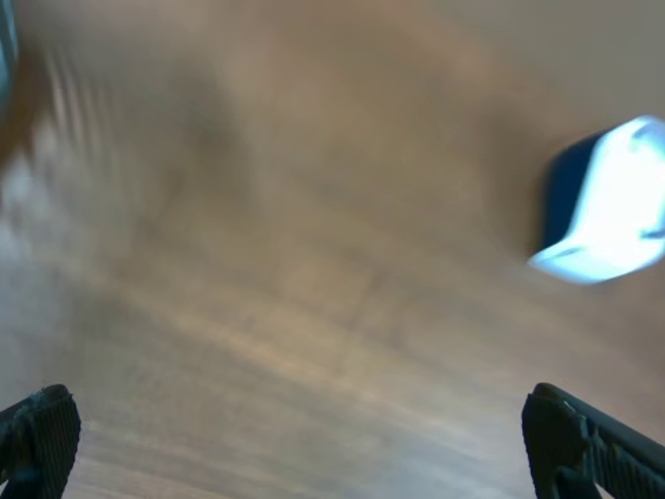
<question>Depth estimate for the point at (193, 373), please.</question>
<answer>Approximately 292 mm.</answer>
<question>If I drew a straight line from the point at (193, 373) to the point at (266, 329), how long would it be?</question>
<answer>Approximately 58 mm.</answer>
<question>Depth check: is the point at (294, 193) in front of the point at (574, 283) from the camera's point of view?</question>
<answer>Yes.</answer>
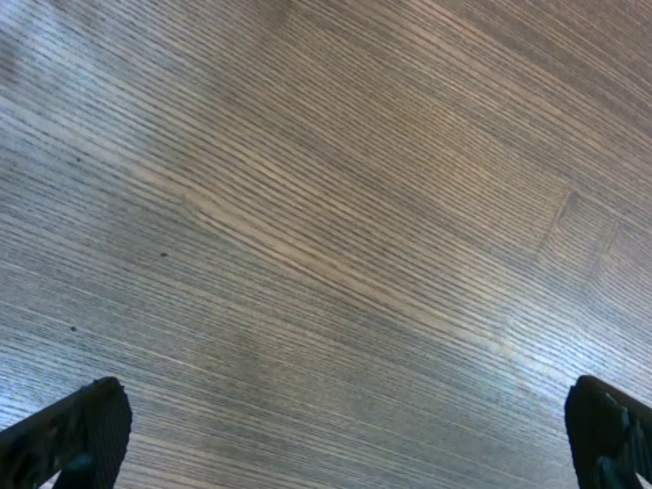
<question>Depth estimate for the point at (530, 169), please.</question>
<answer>Approximately 216 mm.</answer>
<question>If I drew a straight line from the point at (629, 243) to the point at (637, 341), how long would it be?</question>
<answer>Approximately 56 mm.</answer>
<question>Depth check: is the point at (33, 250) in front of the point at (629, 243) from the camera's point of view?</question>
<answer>Yes.</answer>
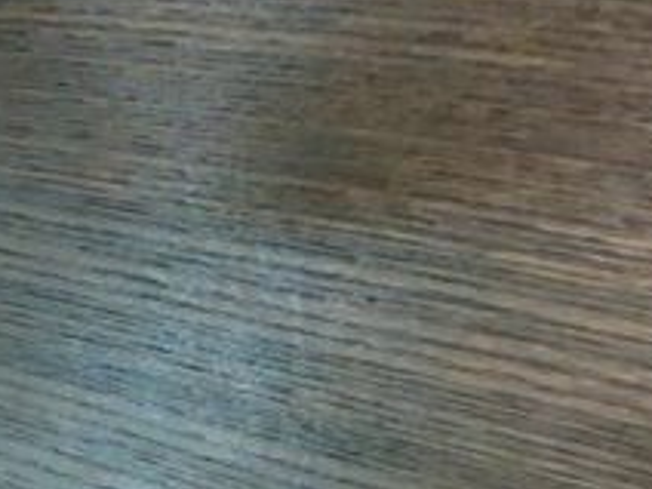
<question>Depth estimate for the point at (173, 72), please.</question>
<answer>Approximately 106 mm.</answer>
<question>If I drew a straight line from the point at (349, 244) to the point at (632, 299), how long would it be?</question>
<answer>Approximately 27 mm.</answer>
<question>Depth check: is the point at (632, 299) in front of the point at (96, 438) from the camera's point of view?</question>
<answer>Yes.</answer>
